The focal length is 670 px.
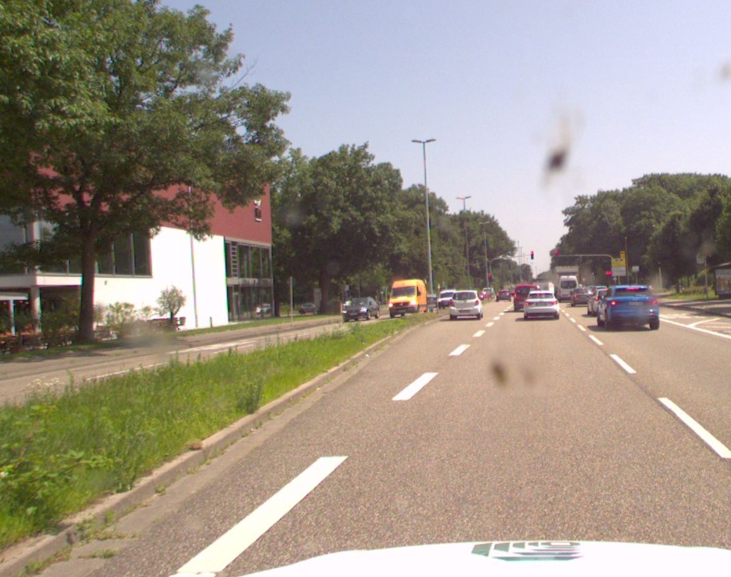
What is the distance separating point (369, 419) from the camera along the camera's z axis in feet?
26.9

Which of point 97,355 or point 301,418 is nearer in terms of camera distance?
point 301,418

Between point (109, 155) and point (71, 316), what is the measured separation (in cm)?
1254

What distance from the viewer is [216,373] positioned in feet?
34.7

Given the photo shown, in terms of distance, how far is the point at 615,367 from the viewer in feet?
38.3

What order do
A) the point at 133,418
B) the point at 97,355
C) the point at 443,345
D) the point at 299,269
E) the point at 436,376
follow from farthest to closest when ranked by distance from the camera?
1. the point at 299,269
2. the point at 97,355
3. the point at 443,345
4. the point at 436,376
5. the point at 133,418

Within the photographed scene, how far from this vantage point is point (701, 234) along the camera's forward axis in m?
43.9

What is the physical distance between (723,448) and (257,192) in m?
26.6

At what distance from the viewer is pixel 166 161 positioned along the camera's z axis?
2722 centimetres

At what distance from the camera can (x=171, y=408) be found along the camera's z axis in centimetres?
750

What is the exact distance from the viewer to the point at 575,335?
19818 mm

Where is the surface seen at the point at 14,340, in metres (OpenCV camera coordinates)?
(-14.85, 2.31, 33.96)

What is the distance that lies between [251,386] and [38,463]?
3.83m

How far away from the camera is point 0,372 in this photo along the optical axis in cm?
2110

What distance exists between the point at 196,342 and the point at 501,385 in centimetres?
2217

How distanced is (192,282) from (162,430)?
1932 inches

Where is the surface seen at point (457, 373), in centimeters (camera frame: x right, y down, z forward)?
(174, 153, 1202)

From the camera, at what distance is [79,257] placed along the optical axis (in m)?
30.7

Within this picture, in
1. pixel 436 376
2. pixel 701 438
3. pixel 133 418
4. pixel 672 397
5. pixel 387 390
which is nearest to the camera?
pixel 701 438

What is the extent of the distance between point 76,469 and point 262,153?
28503 mm

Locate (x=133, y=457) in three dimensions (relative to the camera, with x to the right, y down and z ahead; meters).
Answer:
(-1.68, 1.29, 5.67)

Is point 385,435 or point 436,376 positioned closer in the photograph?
point 385,435

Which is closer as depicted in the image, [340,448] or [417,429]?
[340,448]
